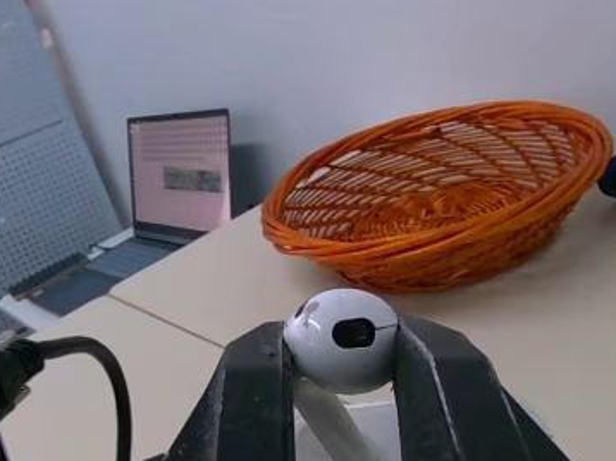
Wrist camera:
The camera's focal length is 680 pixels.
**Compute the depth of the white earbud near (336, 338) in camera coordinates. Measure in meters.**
0.092 meters

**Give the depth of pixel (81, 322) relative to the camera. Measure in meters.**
0.595 meters

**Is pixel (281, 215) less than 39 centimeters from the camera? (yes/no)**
no

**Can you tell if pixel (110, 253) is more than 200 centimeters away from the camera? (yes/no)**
no

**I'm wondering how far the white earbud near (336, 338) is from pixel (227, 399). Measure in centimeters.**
2.4 centimeters

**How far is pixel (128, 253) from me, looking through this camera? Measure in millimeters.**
1002 millimeters

